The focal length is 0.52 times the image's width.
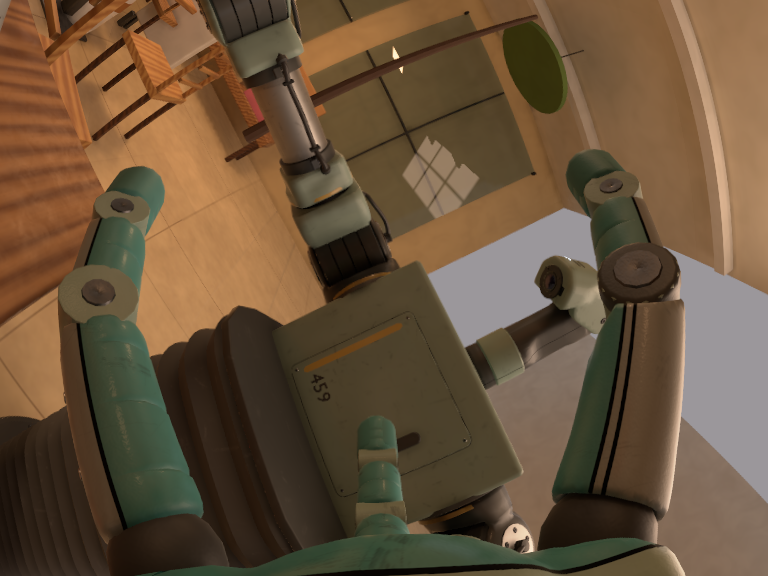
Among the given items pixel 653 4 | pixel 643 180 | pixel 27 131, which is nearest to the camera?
pixel 27 131

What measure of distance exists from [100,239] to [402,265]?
242.09 inches

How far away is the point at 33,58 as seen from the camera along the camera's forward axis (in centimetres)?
49.5

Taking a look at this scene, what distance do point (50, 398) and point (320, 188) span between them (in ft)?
4.117

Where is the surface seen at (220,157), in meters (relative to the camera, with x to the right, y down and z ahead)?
(-1.823, -1.455, 4.024)

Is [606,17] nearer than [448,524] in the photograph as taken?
No

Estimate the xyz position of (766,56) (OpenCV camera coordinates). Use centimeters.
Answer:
(265.5, -160.7, 149.2)

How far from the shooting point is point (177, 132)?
3.047m

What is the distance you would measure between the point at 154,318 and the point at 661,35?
4.331 meters

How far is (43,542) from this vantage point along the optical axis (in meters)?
0.330

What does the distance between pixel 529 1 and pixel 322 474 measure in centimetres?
518.3

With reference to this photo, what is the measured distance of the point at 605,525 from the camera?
41 mm

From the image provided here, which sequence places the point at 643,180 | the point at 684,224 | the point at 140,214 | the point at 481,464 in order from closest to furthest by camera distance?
the point at 140,214 < the point at 481,464 < the point at 684,224 < the point at 643,180

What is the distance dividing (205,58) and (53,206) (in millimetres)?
1637

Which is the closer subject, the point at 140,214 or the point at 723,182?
the point at 140,214

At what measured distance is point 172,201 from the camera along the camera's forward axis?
2.510 metres

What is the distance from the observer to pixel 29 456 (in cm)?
38.4

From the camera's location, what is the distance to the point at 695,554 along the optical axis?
302.4 cm

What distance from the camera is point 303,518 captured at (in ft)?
1.039

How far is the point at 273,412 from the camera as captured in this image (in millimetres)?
377

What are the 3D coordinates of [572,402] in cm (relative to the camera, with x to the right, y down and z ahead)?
(335.2, 203.6, 634.3)

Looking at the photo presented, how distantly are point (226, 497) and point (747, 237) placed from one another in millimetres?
4110

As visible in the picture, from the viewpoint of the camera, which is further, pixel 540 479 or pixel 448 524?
pixel 540 479
